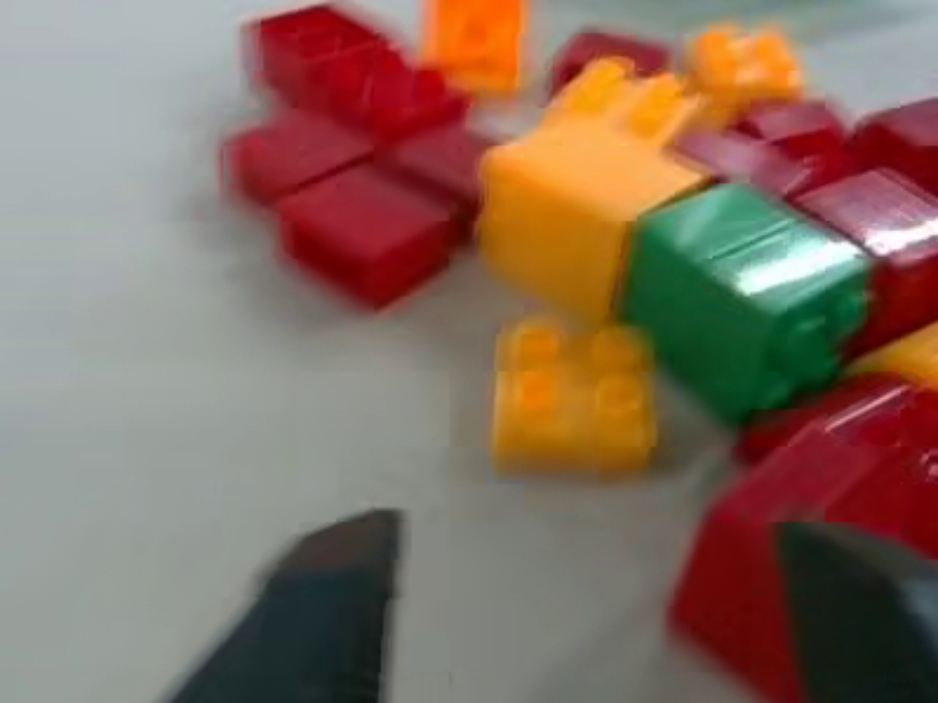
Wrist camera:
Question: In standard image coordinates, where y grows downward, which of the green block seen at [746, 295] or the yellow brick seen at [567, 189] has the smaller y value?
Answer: the yellow brick

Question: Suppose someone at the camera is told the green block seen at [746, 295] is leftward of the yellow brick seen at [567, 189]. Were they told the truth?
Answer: no

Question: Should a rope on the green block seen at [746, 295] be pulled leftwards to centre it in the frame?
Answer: yes

